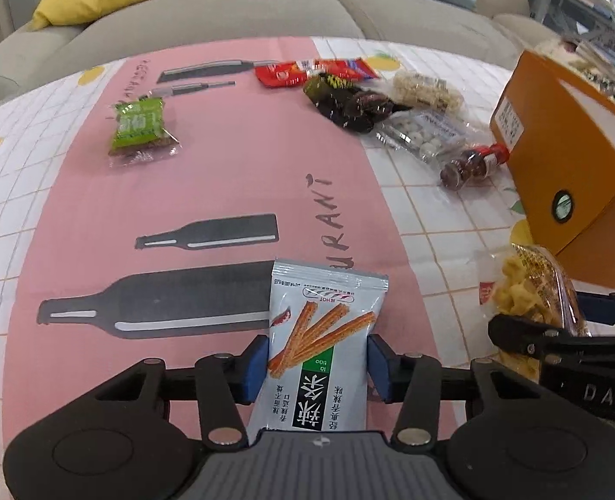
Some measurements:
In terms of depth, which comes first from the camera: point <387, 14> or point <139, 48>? Point <139, 48> is nearer the lens.
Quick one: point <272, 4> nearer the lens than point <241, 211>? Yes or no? No
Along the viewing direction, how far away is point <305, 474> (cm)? 4.8 cm.
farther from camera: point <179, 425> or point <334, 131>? It's point <334, 131>.
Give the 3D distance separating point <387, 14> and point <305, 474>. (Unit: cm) Looks like 77.8 cm.
